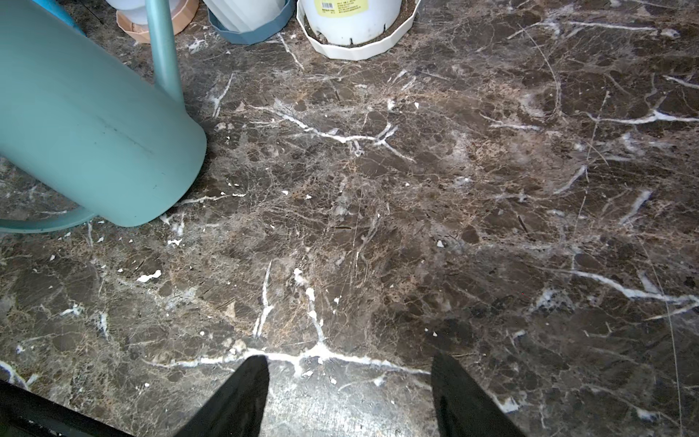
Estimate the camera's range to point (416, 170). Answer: 269 mm
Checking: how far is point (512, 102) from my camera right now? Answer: 273 mm
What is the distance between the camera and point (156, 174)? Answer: 257 mm
